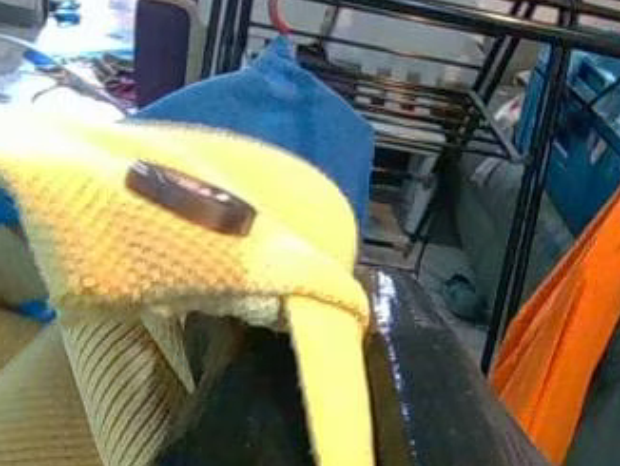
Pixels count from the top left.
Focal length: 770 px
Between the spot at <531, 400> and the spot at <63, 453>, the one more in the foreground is the spot at <63, 453>.
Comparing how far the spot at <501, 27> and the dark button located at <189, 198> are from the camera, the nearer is the dark button located at <189, 198>.
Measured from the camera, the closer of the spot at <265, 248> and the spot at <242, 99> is the spot at <265, 248>.
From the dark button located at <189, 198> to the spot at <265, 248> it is 0.8 cm.
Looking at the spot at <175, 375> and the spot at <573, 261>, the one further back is the spot at <573, 261>.
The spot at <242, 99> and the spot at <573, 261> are 41.5 cm apart.
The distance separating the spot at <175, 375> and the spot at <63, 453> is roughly 2.1 cm.
